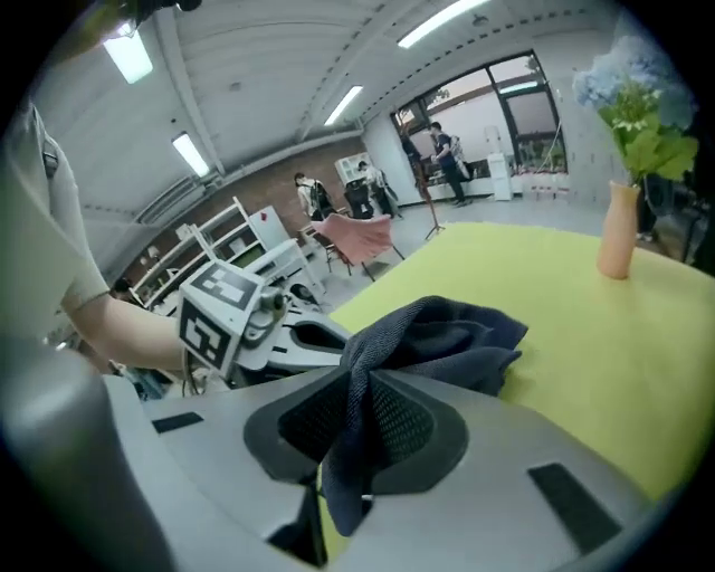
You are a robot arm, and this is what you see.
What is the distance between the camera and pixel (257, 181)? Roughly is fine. about 3.2 m
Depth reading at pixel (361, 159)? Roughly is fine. about 4.0 m
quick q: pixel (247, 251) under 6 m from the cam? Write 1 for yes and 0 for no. 1
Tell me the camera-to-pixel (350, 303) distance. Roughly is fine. about 0.3 m
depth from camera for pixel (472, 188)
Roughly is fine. about 2.9 m
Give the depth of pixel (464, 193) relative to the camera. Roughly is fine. about 3.1 m
